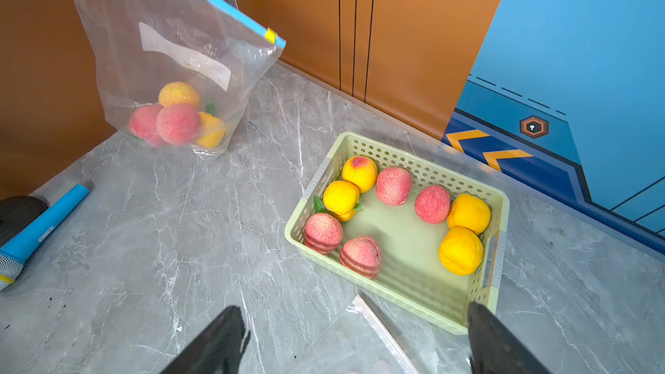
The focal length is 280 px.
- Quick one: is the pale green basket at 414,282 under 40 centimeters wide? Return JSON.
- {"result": true}
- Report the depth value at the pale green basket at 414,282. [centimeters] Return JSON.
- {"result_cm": 44.4}
